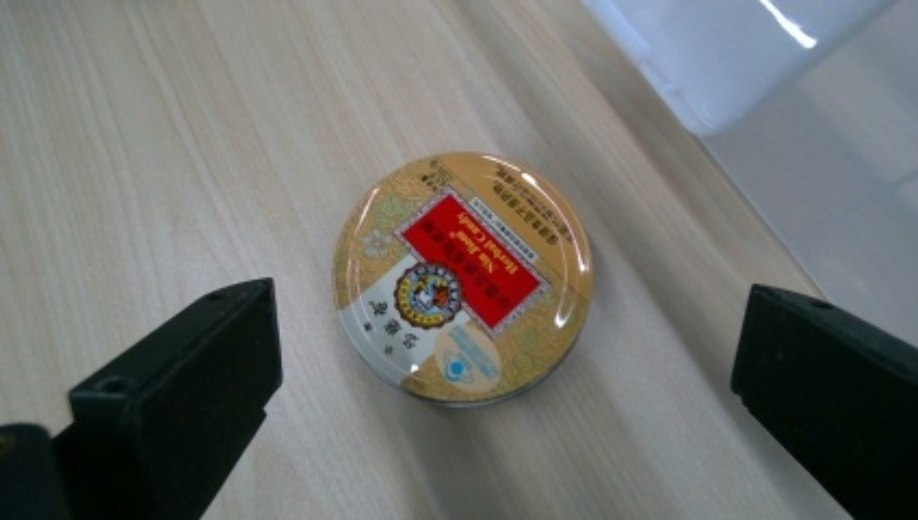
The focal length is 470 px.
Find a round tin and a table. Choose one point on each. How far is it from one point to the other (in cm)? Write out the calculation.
Round tin: pixel (464, 278), depth ~ 12.6 cm
Table: pixel (163, 139), depth ~ 17.1 cm
Difference across the image ~ 12.0 cm
Depth difference = 17.1 - 12.6 = 4.5 cm
Total distance = sqrt(difference across the image**2 + depth difference**2) = sqrt(12.0**2 + 4.5**2) = 12.8 cm
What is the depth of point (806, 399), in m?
0.07
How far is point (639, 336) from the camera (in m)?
0.14
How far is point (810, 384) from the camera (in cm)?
7.3
